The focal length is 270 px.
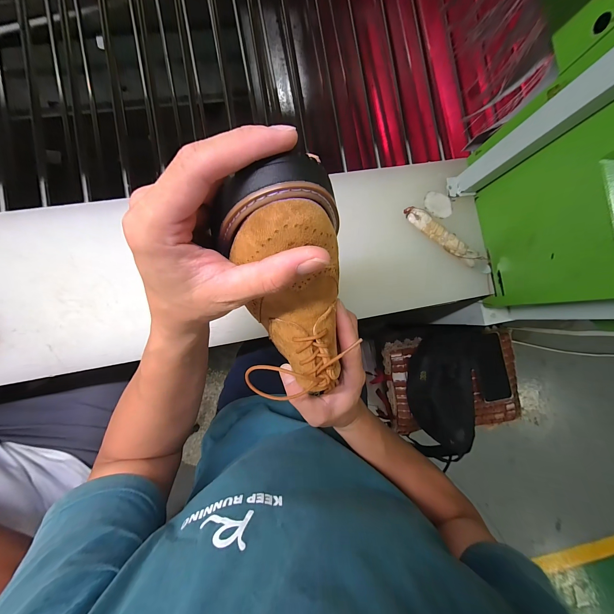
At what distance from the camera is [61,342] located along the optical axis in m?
0.380

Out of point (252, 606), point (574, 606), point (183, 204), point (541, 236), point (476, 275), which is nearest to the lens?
point (183, 204)

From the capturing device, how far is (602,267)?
29.4cm

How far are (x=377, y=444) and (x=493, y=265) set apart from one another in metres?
0.345

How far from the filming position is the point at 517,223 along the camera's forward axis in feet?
1.284

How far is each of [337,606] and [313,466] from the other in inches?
5.15

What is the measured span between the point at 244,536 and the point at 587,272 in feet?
1.463

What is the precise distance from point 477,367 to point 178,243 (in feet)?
2.401

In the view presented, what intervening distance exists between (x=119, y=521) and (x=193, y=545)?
0.240 feet

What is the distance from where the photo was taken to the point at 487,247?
0.447m

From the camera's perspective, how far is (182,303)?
17.3 centimetres

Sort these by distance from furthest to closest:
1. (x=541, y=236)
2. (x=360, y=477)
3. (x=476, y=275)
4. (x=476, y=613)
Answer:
(x=476, y=275) → (x=541, y=236) → (x=360, y=477) → (x=476, y=613)

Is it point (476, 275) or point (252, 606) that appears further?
point (476, 275)

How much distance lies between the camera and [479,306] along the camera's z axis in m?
0.483

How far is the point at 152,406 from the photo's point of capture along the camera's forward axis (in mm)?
265

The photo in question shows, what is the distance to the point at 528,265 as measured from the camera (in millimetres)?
383

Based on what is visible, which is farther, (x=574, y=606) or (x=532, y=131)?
(x=574, y=606)

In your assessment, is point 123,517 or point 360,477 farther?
point 360,477

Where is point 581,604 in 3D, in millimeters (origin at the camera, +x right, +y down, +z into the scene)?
(1229, 1329, 1193)

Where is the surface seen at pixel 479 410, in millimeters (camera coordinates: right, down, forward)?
(439, 260, 674)

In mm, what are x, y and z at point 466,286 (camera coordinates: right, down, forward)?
(266, -36, 441)

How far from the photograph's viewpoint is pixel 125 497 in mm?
241

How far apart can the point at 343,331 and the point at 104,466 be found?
0.288 m
